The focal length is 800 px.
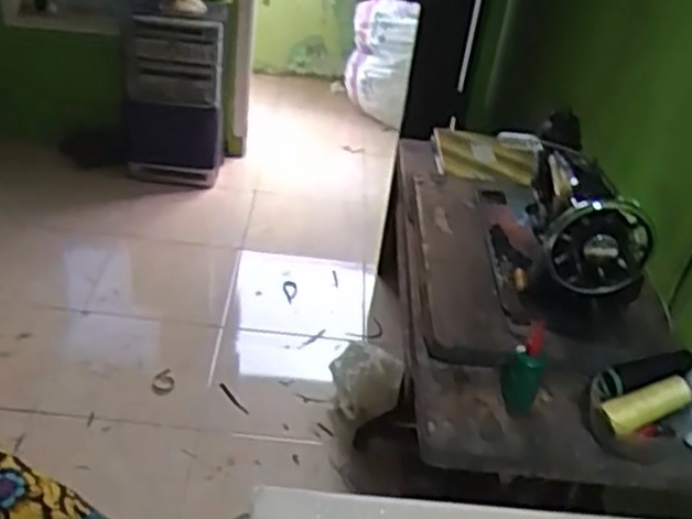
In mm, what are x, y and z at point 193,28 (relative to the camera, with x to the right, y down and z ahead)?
(-421, -639, 2202)

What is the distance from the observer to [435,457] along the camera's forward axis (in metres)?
0.961

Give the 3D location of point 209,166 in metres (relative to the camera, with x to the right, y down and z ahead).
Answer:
(-0.446, -0.304, 2.615)

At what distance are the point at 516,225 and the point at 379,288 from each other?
1.116 m

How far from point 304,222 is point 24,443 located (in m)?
1.218

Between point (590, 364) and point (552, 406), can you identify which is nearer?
point (552, 406)

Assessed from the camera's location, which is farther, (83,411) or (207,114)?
(207,114)

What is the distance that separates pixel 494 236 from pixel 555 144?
18.1 cm

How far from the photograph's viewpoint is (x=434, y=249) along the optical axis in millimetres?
1296

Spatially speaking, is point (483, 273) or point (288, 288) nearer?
point (483, 273)

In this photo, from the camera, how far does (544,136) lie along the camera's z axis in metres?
1.233

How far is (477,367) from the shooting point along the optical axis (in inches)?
42.89

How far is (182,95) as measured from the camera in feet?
7.815

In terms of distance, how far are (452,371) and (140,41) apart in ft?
5.298

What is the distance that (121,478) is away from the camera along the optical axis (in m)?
1.736

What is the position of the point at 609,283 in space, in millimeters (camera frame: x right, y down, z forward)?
(348, 32, 1067)

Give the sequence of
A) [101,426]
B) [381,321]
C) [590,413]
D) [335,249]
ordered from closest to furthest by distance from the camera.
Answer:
[590,413]
[101,426]
[381,321]
[335,249]

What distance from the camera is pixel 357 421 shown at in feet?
6.341

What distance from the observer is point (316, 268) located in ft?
8.069

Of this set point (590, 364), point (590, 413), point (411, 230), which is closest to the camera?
point (590, 413)

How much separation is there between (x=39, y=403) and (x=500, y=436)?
1.241m

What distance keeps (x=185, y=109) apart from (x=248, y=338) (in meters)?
0.726

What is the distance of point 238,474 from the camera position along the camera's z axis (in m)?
1.818
